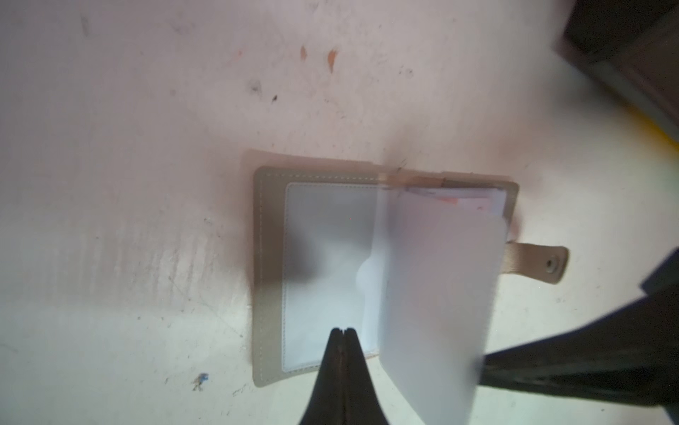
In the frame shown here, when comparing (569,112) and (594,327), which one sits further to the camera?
(569,112)

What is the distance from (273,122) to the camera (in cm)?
10.1

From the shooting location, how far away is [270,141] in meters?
0.103

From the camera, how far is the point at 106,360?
0.337ft

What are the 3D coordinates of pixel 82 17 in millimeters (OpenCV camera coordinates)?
(-84, -58, 77)

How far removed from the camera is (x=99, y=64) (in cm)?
8.0

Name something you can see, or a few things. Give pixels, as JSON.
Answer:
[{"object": "translucent pocket page", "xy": [433, 280]}]

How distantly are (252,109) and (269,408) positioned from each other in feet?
0.494

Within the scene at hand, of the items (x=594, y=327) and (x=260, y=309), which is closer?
(x=594, y=327)

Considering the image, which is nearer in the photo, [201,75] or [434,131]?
[201,75]

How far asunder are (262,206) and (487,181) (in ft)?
0.428

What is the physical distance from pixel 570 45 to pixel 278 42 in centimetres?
16.8

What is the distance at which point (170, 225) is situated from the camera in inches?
3.88

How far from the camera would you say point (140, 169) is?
91 millimetres

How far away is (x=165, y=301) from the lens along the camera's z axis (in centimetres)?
10.5

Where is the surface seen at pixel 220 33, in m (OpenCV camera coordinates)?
(-0.045, -0.061, 0.089)

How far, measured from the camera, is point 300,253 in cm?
11.9

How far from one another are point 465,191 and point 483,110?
43 mm
